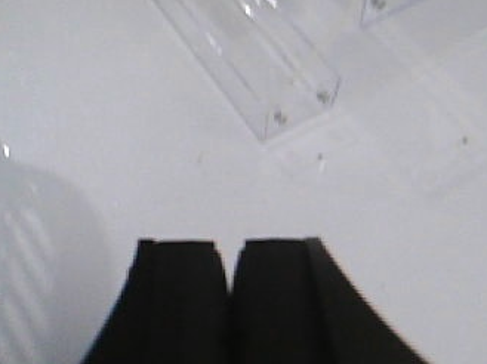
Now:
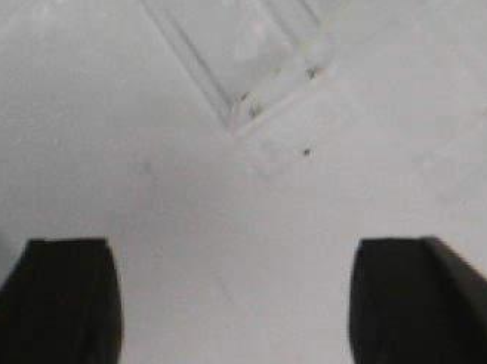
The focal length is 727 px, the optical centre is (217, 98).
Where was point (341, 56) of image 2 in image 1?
[346, 101]
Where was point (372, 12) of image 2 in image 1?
[369, 75]
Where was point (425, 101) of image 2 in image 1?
[410, 132]
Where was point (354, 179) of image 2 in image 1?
[357, 179]
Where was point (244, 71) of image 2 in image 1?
[274, 106]
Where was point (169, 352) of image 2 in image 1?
hidden
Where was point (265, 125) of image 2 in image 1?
[289, 141]
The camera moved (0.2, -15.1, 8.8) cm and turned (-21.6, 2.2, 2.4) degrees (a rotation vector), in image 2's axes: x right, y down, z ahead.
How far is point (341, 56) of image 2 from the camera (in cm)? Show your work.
Match in image 1: (346, 101)
Lens distortion: small
Without the rotation = (346, 101) rotated by (21.6, -2.2, -2.4) degrees = (320, -191)
Disparity in y = -191 - 56 = -247 px
Pixels from centre = -191 - 98 = -289 px
Depth = (focal length · move down - pixels from centre · move ahead) / disparity = (727 · (-15.1) - (-289) · 8.8) / (-247) = (-10977.7 - (-2543.2)) / (-247) = -8434.5 / (-247) = 34.1 cm
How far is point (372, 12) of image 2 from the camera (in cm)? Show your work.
Match in image 1: (369, 75)
Lens distortion: small
Without the rotation = (369, 75) rotated by (21.6, -2.2, -2.4) degrees = (345, -222)
Disparity in y = -222 - 12 = -234 px
Pixels from centre = -222 - 98 = -320 px
Depth = (focal length · move down - pixels from centre · move ahead) / disparity = (727 · (-15.1) - (-320) · 8.8) / (-234) = (-10977.7 - (-2816)) / (-234) = -8161.7 / (-234) = 34.9 cm
